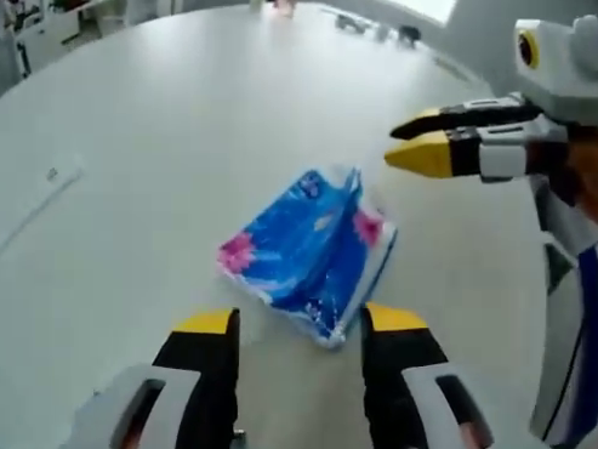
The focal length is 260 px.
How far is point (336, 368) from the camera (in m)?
0.153
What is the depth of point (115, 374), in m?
0.116
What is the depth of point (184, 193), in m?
0.224
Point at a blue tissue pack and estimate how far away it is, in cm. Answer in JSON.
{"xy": [312, 255], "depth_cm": 18.0}
